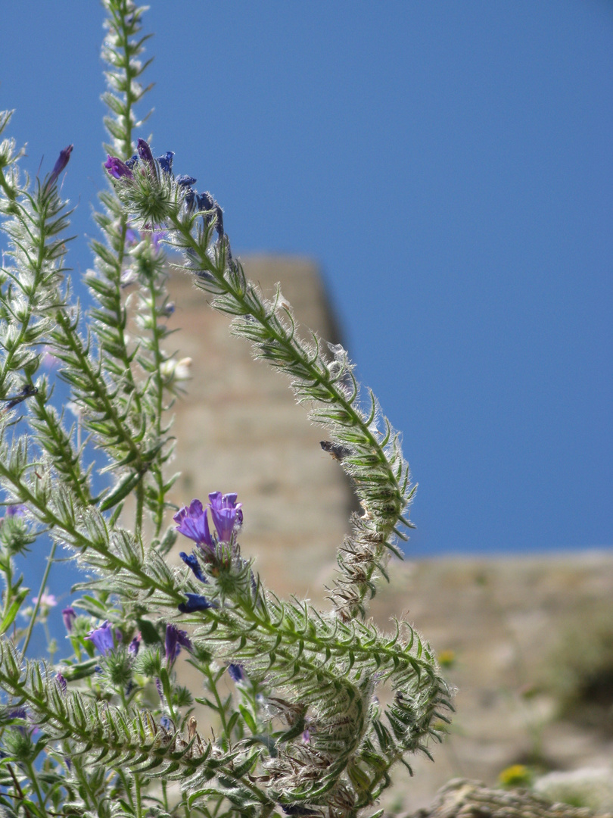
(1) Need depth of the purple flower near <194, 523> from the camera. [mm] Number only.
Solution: 461
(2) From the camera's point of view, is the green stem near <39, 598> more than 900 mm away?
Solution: No.
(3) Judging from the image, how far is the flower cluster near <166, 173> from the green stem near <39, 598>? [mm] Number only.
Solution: 190
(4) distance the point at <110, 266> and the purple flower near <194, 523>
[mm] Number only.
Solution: 148
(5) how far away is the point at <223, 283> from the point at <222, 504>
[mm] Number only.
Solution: 82
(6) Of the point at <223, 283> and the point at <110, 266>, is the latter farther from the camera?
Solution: Yes.
